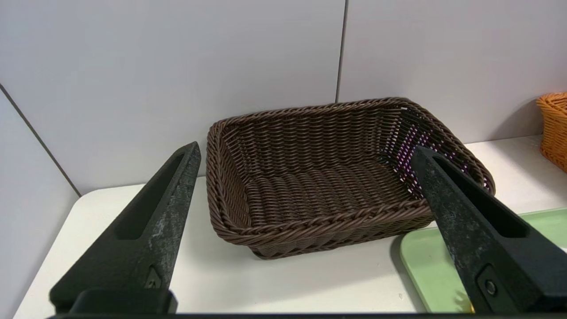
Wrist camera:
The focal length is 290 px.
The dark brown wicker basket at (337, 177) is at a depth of 43.0 cm.
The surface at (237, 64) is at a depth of 35.3 cm.
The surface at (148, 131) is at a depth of 39.4 cm.
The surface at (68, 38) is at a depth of 30.8 cm.
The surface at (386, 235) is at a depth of 35.5 cm.
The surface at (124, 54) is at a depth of 32.6 cm.
